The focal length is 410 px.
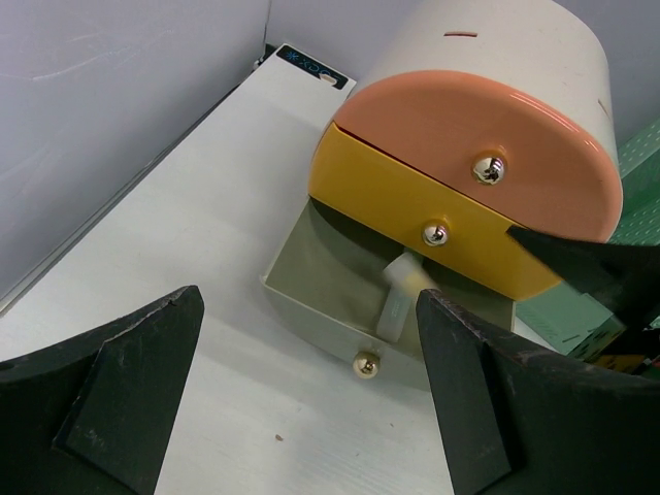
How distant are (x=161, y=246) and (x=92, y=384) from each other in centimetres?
33.8

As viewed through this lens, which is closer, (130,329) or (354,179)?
(130,329)

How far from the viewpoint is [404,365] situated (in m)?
0.331

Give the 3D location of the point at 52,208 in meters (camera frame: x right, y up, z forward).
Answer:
(-0.249, 0.039, 0.369)

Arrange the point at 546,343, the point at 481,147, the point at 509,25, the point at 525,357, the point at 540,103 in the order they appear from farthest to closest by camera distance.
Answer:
the point at 546,343
the point at 509,25
the point at 481,147
the point at 540,103
the point at 525,357

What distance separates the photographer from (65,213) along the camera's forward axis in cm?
39.0

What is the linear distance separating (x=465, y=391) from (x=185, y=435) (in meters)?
0.292

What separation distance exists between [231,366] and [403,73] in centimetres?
27.5

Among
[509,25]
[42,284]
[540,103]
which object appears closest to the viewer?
[540,103]

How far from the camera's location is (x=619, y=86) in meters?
0.477

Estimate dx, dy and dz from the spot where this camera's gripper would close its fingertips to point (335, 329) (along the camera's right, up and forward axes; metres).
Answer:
(0.016, -0.045, 0.171)

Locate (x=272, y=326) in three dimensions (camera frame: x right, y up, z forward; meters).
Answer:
(-0.048, -0.072, 0.391)

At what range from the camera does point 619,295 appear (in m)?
0.214

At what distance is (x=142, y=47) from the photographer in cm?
37.1

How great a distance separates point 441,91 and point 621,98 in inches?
15.04

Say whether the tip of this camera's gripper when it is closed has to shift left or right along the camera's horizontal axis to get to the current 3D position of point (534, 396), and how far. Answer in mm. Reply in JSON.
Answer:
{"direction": "right", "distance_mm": 40}

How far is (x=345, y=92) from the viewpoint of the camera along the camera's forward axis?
593mm

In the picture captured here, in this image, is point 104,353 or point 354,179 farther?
point 354,179

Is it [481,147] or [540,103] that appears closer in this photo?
[540,103]

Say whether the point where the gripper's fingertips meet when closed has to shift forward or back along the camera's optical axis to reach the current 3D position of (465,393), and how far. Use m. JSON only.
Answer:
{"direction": "back", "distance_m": 0.051}

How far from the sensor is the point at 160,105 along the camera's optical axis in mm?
446

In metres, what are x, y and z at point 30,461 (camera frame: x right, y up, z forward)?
(-0.049, -0.035, 0.067)

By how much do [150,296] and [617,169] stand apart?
377 mm

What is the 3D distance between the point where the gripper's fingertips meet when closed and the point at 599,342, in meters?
0.166

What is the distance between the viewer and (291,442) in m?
0.344

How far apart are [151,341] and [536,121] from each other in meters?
0.243

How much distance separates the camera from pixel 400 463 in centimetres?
35.9
